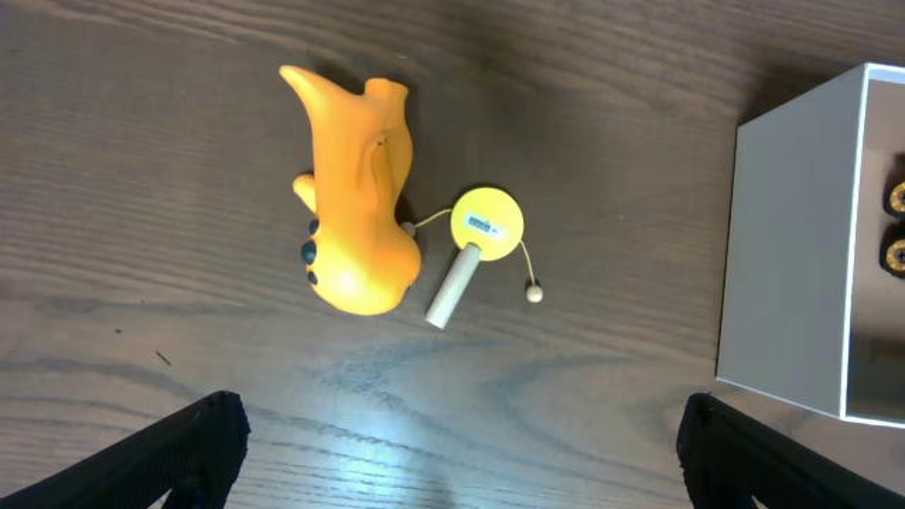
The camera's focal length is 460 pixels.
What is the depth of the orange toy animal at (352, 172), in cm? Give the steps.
Physical span ≈ 13.1 cm
Edges: (344, 89), (366, 314)
Apparent span = √((366 - 344)² + (314 - 89)²) = 226 px
Depth = focal length · physical span / apparent span = 460 · 13.1 / 226 = 26.7 cm
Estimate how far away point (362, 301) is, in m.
0.26
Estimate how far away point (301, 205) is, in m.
0.32
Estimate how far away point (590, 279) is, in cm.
32.5
